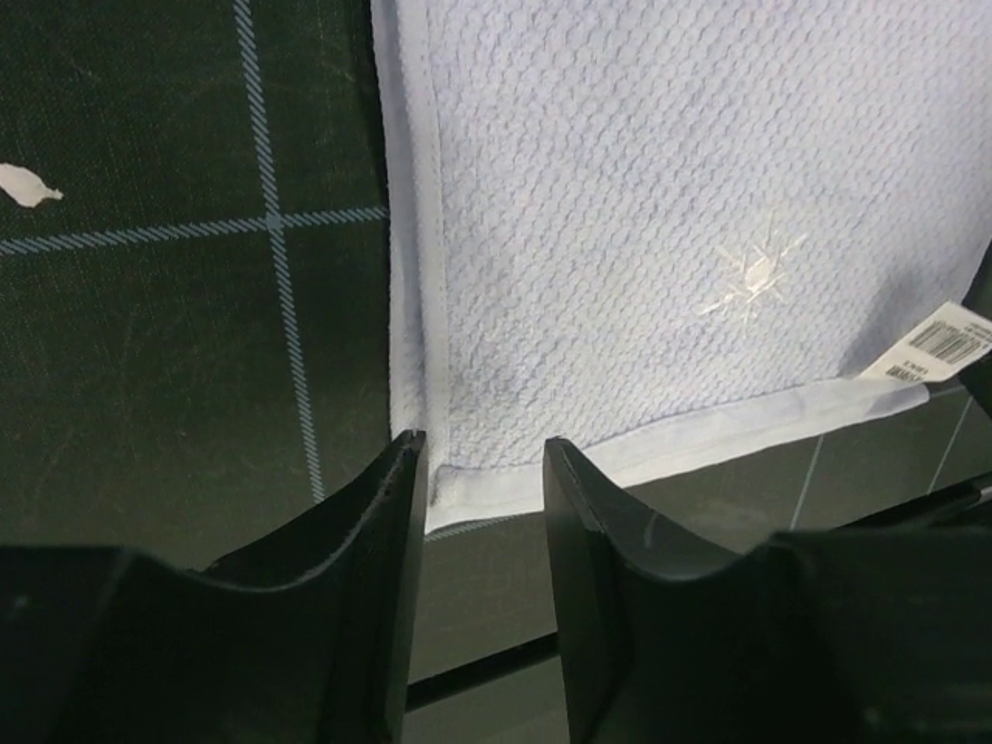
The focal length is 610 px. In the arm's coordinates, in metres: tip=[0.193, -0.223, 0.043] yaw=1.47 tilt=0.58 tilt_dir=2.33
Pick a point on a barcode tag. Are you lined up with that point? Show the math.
Barcode tag: at (952, 340)
Where the gripper would land: (438, 390)
Error right in the image ≈ 0.184 m
Error up in the image ≈ 0.000 m
Image right, in the arm's axes = (cos(yaw), sin(yaw)) = (cos(1.47), sin(1.47)) = (0.101, 0.995)
Image up, in the arm's axes = (-sin(yaw), cos(yaw)) = (-0.995, 0.101)
Move = error right × image right + error up × image up = 0.184 × (0.101, 0.995) + 0.000 × (-0.995, 0.101) = (0.019, 0.183) m
Target = tip + move = (0.193, -0.223) + (0.019, 0.183) = (0.212, -0.040) m
Length of the move = √(0.019² + 0.183²) = 0.184 m
Lined up (within 0.02 m)? 0.184 ≥ 0.02, so no
